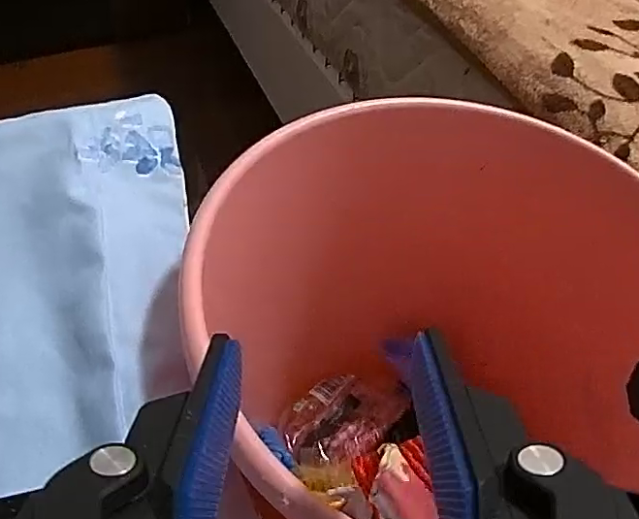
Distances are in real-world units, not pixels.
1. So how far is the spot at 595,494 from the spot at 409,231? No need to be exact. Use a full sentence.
From the spot at 595,494 to the spot at 409,231 it is 242 millimeters.
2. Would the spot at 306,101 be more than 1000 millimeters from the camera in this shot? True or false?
false
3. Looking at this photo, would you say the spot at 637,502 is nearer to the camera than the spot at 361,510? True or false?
true
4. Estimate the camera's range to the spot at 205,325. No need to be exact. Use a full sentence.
As far as I can tell, the spot at 205,325 is 179 millimeters from the camera.
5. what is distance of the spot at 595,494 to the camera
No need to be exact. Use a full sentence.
The distance from the camera to the spot at 595,494 comes out to 71 millimeters.
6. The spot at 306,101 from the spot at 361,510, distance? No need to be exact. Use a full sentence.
The Euclidean distance from the spot at 306,101 to the spot at 361,510 measures 620 millimeters.
